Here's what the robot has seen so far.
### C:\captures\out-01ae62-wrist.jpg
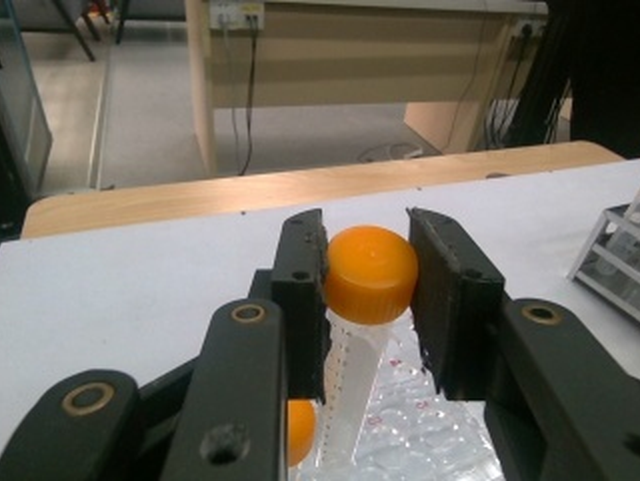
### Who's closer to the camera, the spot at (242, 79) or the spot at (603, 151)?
The spot at (603, 151)

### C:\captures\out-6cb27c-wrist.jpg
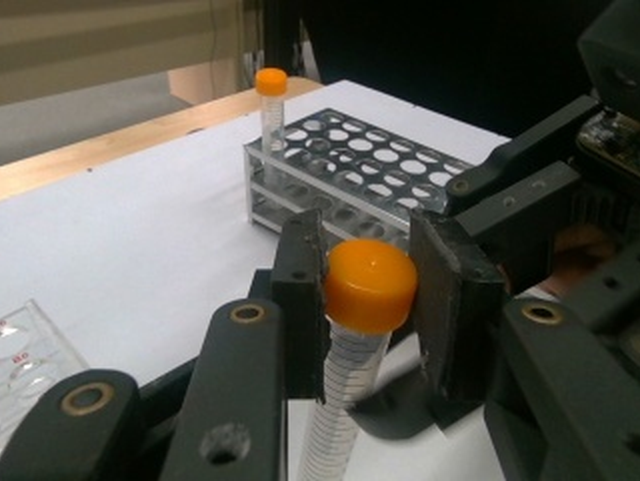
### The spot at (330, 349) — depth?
0.4 ft

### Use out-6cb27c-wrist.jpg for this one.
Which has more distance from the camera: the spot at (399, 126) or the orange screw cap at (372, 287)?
The spot at (399, 126)

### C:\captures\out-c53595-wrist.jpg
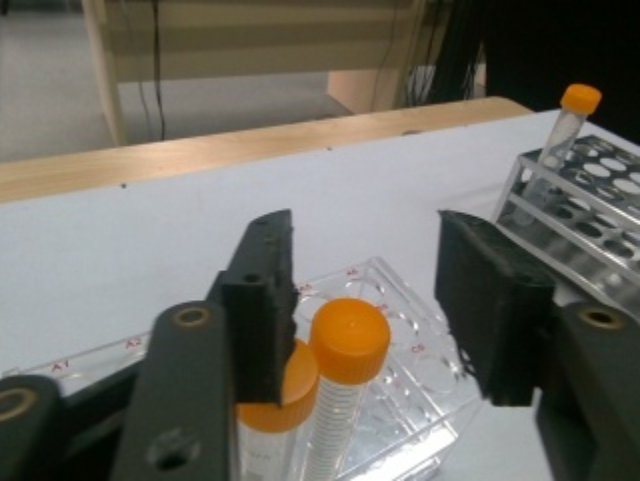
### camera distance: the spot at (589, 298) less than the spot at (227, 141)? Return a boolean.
True

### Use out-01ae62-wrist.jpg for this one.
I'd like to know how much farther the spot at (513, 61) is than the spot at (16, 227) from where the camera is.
1.3 ft

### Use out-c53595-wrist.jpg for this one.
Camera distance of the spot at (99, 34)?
4.4 ft

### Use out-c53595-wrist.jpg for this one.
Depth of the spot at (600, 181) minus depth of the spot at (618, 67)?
-2.6 ft

